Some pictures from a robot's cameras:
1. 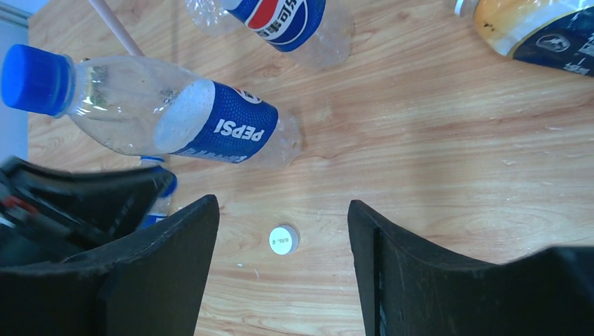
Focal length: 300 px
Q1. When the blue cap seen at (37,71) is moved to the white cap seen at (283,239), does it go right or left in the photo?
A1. right

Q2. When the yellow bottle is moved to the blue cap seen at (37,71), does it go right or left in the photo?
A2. left

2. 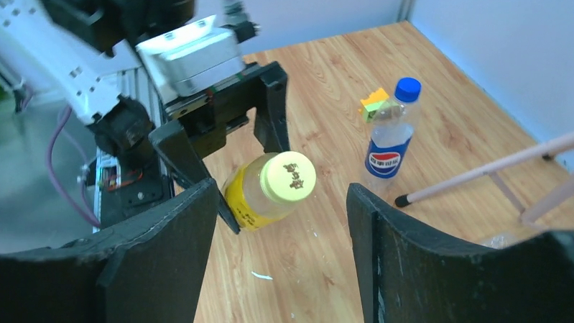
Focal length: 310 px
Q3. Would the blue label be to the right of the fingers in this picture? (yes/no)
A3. yes

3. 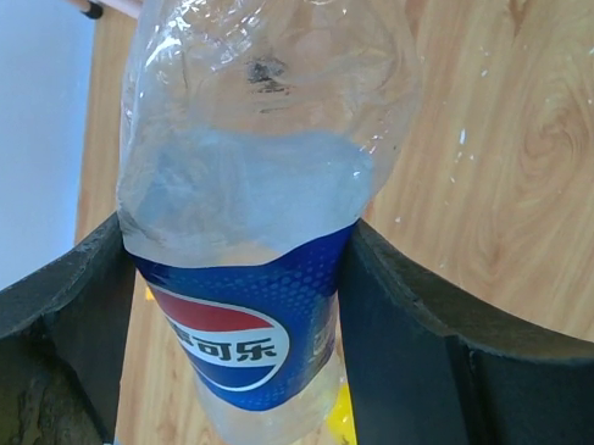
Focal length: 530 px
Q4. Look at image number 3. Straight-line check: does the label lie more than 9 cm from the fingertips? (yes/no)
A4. no

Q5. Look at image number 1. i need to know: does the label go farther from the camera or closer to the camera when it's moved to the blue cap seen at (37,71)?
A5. closer

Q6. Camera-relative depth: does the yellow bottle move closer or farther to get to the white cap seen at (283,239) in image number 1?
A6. farther

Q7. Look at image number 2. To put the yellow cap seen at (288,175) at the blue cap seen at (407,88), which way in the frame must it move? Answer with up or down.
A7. up

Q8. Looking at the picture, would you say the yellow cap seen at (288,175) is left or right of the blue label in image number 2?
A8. left

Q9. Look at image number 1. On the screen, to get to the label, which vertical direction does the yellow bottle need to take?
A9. down

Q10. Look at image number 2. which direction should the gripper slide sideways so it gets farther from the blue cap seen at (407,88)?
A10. left

